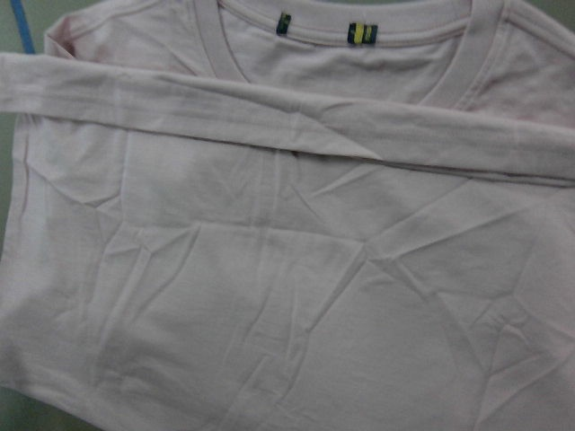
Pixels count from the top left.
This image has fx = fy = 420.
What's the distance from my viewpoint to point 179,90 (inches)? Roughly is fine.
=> Looks like 10 in.
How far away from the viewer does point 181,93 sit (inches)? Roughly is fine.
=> Around 10 in.
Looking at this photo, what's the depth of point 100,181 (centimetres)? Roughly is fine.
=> About 29 cm.
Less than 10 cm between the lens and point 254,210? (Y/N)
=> N
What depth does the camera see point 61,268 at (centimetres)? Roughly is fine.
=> The depth is 30 cm.
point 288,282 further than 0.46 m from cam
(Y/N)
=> N
